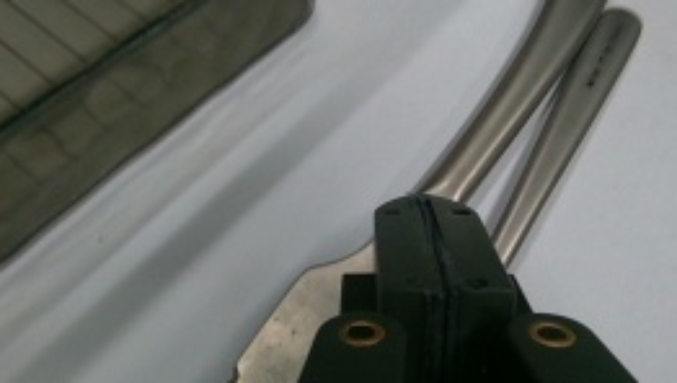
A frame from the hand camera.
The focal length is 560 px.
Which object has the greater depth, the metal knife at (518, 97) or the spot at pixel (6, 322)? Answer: metal knife at (518, 97)
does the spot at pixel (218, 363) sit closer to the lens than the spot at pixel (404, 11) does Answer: yes
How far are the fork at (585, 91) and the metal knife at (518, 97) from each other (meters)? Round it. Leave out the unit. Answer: 0.02
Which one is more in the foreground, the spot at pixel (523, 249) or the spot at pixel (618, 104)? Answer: spot at pixel (523, 249)
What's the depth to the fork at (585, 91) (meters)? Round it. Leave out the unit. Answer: 0.15
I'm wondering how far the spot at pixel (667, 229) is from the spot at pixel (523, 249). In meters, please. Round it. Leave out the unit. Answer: 0.04
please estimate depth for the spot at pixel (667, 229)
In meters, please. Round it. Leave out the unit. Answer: 0.13
